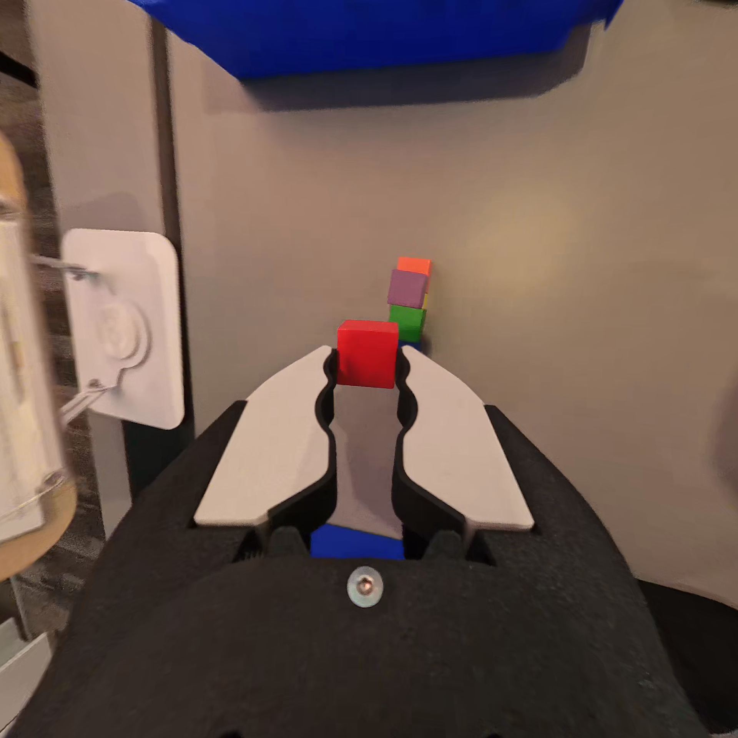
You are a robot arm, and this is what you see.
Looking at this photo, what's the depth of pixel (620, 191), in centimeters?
22.1 centimeters.
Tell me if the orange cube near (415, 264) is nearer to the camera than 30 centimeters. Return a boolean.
True
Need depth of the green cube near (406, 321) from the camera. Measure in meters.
0.233 meters.
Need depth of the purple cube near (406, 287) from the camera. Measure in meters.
0.227 meters.
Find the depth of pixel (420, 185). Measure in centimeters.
25.5 centimeters.
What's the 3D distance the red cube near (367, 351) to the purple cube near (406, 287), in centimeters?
11.4 centimeters.
